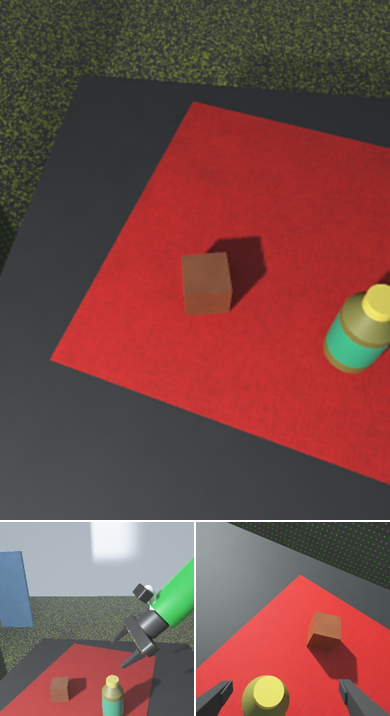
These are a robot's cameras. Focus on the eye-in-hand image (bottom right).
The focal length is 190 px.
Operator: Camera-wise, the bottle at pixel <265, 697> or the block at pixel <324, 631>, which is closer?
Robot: the bottle
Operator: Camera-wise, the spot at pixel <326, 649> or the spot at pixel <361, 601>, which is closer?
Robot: the spot at pixel <326, 649>
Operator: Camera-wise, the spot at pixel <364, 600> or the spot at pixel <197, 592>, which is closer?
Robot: the spot at pixel <197, 592>
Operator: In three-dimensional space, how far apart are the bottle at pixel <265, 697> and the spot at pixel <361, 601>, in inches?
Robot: roughly 13.9 in
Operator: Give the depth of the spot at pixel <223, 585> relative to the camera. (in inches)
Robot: roughly 15.7 in
